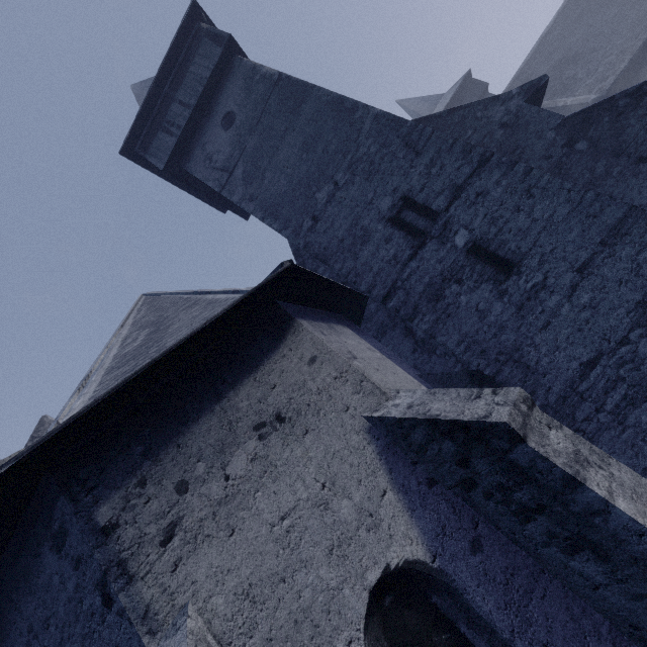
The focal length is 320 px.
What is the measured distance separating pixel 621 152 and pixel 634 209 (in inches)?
126

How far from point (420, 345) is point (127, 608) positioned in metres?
7.43

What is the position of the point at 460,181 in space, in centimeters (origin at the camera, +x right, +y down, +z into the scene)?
(256, -266, 605)

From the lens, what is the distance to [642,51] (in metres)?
16.1

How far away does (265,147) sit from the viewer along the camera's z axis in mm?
8016

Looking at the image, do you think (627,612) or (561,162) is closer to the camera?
(627,612)

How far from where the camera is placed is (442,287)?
608cm

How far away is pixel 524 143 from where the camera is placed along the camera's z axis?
779 cm

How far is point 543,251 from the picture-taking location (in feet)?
17.8

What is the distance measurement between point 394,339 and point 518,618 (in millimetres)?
6373

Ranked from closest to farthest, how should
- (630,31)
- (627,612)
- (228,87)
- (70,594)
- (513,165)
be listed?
(627,612) → (70,594) → (513,165) → (228,87) → (630,31)

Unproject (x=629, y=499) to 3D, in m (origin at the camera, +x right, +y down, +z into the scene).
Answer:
(2.58, 1.49, 2.73)

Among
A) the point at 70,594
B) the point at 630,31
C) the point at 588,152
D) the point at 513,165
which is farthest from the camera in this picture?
the point at 630,31

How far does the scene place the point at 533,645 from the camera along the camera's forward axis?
113 inches

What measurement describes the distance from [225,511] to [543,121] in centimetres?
1010

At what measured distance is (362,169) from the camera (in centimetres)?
690

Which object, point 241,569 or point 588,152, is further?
point 588,152

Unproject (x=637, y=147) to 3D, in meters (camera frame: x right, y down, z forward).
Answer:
(6.57, -3.69, 6.77)

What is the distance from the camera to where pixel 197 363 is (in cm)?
436

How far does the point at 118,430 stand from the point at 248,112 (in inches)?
317

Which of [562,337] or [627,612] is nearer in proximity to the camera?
[627,612]

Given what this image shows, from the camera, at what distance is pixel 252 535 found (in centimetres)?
329

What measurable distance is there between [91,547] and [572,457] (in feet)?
15.4
